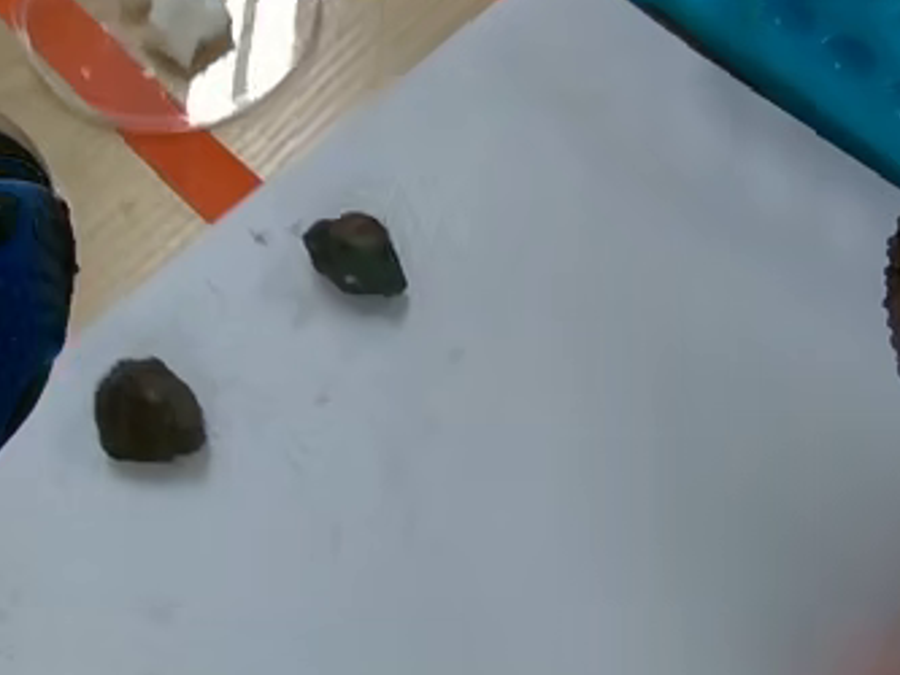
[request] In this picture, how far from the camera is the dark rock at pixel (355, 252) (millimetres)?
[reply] About 274 mm
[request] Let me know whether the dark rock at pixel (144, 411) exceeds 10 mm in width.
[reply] Yes
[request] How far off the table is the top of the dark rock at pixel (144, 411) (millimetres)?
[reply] About 20 mm
